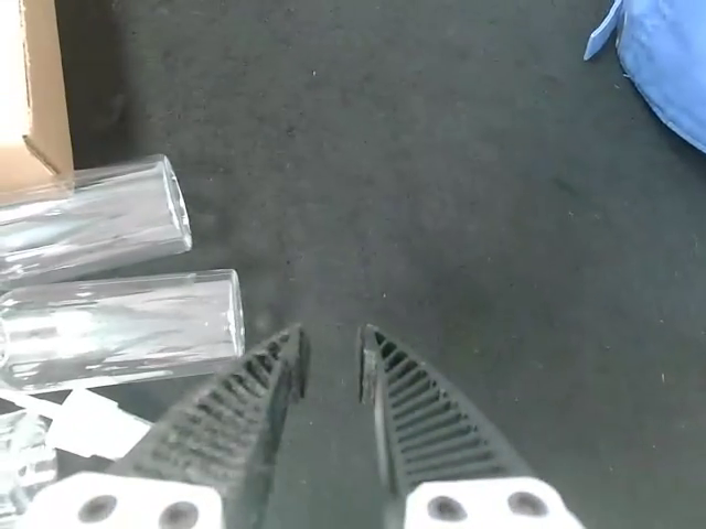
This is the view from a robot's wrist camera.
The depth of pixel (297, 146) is twenty-four centimetres.
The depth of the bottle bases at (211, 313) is twenty centimetres.
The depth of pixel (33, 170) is twenty centimetres.
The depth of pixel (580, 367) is twenty-four centimetres.
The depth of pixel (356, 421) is twenty-two centimetres.
